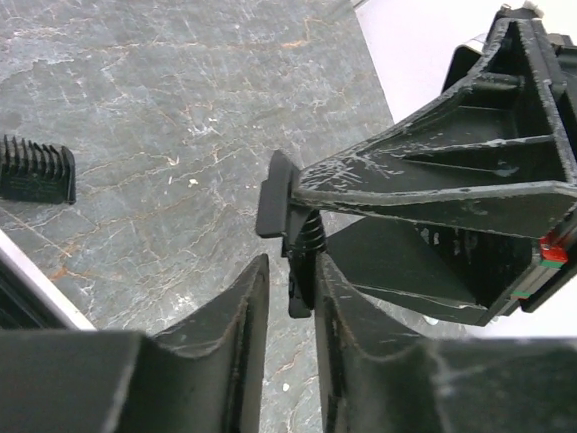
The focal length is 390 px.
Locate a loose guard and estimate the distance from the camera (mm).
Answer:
(28,169), 240 mm

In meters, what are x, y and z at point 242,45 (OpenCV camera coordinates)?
(-0.054, -0.201, 0.460)

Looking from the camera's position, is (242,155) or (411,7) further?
(411,7)

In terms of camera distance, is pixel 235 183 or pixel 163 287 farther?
pixel 235 183

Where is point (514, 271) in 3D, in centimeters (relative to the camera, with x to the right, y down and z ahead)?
(8.2, 2.0, 14.0)

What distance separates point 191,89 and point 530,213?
0.337 meters

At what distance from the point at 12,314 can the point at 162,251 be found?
131mm

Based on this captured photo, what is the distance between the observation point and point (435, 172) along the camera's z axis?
13.1cm

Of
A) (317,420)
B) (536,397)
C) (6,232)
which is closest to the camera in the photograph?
(536,397)

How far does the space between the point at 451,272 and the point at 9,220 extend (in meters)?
0.249

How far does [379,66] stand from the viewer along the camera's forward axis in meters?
0.779

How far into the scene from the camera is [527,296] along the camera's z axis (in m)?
0.148

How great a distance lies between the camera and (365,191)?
126 mm

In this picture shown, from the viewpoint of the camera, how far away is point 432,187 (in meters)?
0.126

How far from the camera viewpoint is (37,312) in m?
0.185

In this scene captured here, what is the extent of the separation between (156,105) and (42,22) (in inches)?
3.82

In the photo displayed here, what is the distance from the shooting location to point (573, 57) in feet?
0.502

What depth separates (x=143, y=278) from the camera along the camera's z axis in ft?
0.948
